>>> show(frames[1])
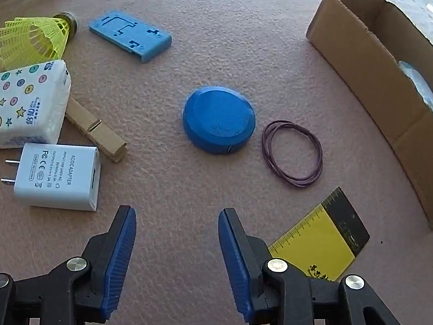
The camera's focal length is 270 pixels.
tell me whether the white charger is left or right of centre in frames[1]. Left.
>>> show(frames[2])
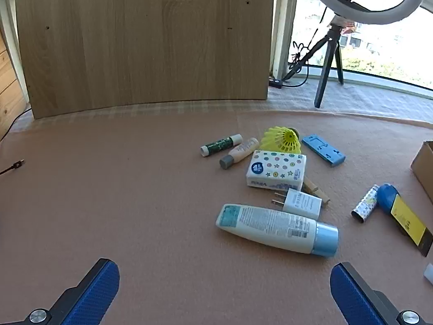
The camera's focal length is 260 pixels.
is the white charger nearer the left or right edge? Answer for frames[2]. Right.
